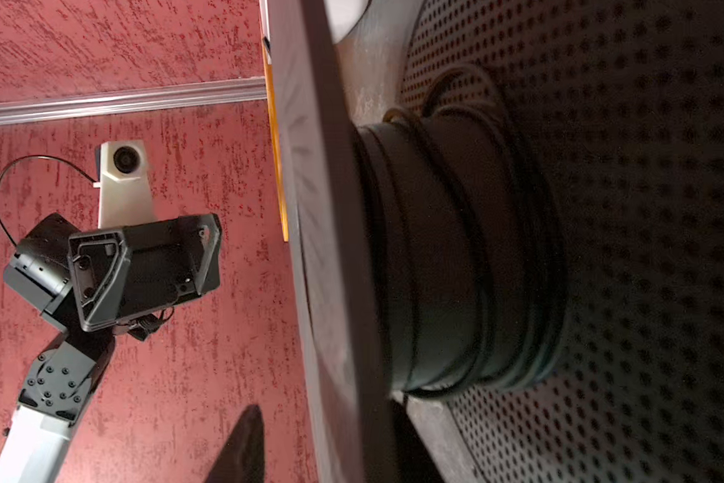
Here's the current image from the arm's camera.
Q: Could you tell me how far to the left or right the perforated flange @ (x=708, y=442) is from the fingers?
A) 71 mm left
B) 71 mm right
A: B
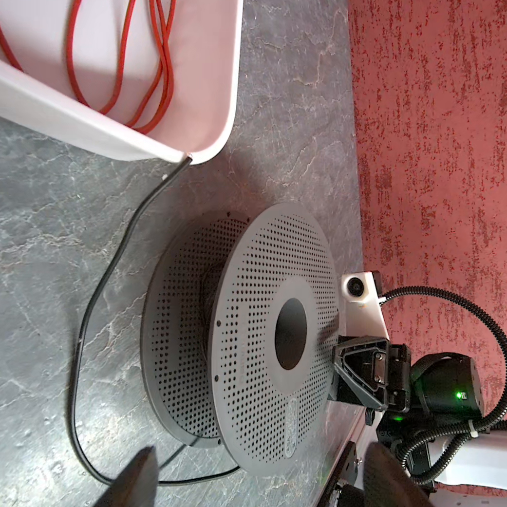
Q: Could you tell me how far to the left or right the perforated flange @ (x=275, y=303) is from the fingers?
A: 14 mm right
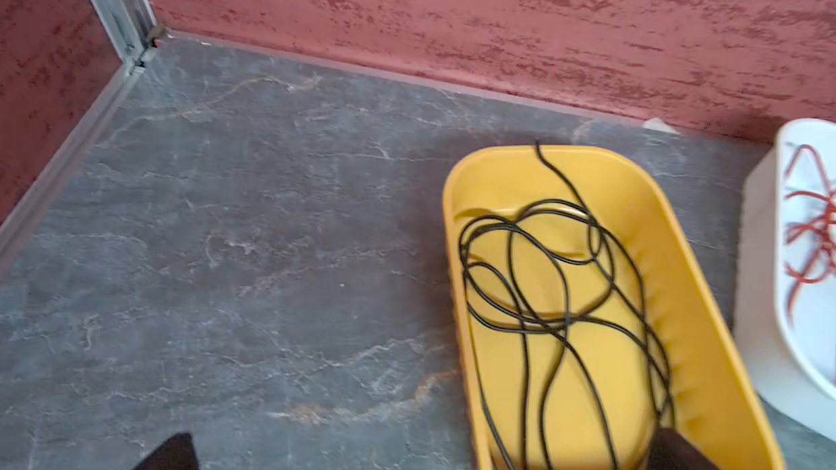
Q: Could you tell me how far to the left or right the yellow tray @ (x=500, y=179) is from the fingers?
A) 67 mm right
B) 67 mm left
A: A
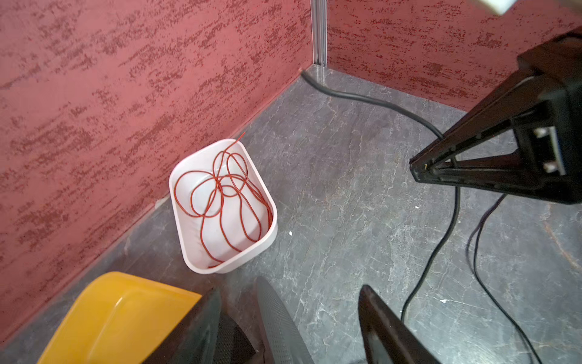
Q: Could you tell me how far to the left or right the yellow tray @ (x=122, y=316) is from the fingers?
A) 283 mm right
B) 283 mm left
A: B
